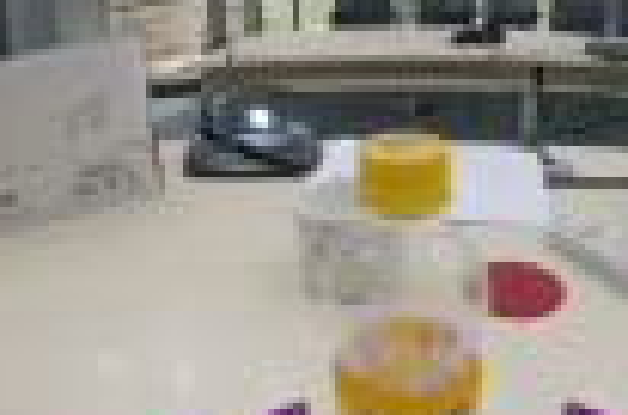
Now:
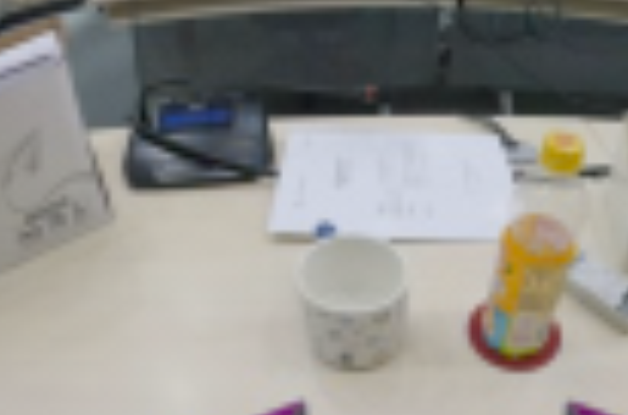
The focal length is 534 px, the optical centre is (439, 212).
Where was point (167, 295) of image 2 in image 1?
[191, 241]
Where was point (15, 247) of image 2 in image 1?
[69, 197]
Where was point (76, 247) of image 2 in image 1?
[124, 209]
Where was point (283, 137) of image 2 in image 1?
[331, 147]
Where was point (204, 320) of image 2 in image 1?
[216, 259]
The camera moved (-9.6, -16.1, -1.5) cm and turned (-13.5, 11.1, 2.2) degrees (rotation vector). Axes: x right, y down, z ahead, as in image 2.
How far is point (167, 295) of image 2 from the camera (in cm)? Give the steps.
Match in image 1: (191, 241)
Lens distortion: too large to triangulate
Depth by eye ~ 48.9 cm
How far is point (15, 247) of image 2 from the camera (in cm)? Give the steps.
Match in image 1: (69, 197)
Lens distortion: too large to triangulate
Depth by eye ~ 47.0 cm
